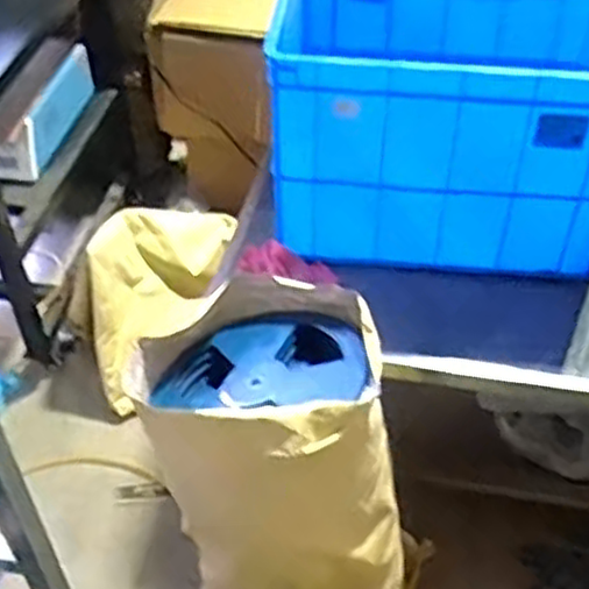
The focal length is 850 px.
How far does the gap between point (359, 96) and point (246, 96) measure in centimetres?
71.9

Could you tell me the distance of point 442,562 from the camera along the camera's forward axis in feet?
4.822

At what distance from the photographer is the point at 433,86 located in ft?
3.968

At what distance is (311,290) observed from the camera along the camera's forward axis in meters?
1.233

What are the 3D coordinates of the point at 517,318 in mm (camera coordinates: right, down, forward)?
(404, 43, 1519)

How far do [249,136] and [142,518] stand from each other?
0.895m

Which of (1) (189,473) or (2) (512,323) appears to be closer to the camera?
(1) (189,473)

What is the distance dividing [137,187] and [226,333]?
0.933 m

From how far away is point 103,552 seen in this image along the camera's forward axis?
1562mm

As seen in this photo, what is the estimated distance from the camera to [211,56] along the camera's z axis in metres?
1.876

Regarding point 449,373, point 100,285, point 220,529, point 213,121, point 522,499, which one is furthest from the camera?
point 213,121

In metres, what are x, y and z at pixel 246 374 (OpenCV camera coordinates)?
(-0.070, 0.116, 1.224)

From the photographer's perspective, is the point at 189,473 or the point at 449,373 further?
the point at 449,373

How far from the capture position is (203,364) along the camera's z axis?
49.84 inches

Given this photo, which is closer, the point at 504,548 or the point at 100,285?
the point at 504,548

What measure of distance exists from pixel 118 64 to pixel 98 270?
1.936 feet

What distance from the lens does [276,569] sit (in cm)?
116.9

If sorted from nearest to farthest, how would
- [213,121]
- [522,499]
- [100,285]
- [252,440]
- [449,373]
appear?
[252,440]
[449,373]
[522,499]
[100,285]
[213,121]

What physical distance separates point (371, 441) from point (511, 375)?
256 millimetres

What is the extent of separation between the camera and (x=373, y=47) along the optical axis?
1.670 metres

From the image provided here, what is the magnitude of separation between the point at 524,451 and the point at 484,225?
1.608 feet

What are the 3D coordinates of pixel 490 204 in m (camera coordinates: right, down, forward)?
(0.306, -0.140, 1.316)

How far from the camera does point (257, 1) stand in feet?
5.956
